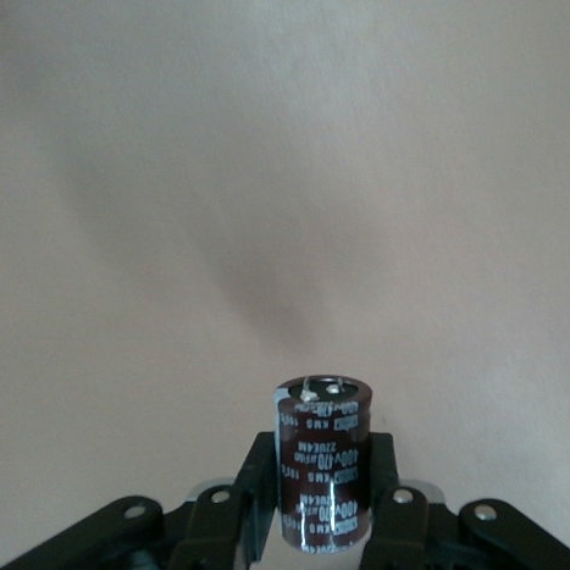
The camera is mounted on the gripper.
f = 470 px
the dark-brown electrolytic capacitor width across (m):
0.03
lens-to-dark-brown electrolytic capacitor distance (m):
0.13
the dark-brown electrolytic capacitor maximum length (m):
0.05
